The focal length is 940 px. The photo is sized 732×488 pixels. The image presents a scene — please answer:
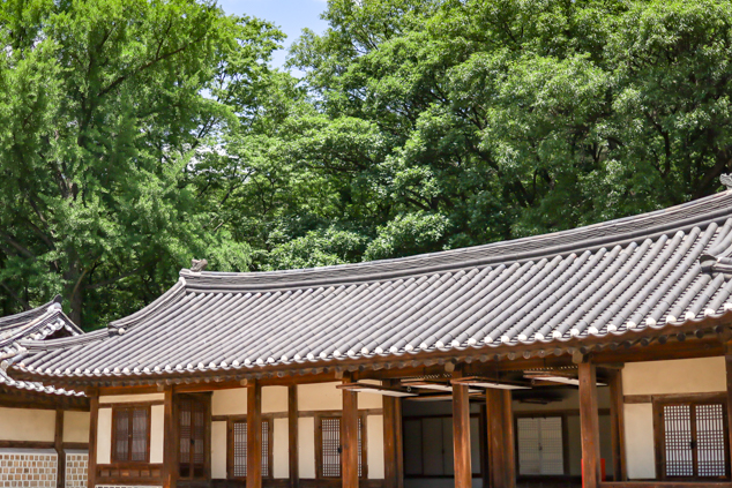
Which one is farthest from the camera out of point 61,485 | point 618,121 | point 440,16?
point 440,16

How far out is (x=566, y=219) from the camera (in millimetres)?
31152

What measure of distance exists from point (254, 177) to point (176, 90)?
4.71m

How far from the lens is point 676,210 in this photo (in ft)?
53.9

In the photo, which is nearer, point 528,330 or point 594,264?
point 528,330

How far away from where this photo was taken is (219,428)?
19.1 metres

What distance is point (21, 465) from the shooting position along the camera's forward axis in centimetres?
2355

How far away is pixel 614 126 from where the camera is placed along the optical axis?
96.2ft

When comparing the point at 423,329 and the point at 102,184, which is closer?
the point at 423,329

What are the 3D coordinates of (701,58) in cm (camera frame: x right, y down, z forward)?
(996, -552, 2804)

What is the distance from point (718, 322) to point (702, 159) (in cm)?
2014

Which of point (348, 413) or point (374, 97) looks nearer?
point (348, 413)

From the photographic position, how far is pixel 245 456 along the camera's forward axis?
18.7 meters

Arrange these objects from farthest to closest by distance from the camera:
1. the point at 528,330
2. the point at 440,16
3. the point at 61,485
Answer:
the point at 440,16, the point at 61,485, the point at 528,330

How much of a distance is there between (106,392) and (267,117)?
2421 cm

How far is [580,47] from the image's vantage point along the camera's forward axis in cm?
3278

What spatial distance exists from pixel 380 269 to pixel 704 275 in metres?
7.96

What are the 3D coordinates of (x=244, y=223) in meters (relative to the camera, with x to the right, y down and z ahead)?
(-5.15, -0.88, 39.84)

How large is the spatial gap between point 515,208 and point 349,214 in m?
8.31

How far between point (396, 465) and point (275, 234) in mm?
21243

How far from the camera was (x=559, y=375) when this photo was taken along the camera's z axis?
48.5ft

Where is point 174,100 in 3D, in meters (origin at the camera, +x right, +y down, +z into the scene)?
(-7.52, -5.63, 37.21)

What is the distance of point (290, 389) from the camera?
18.1 meters
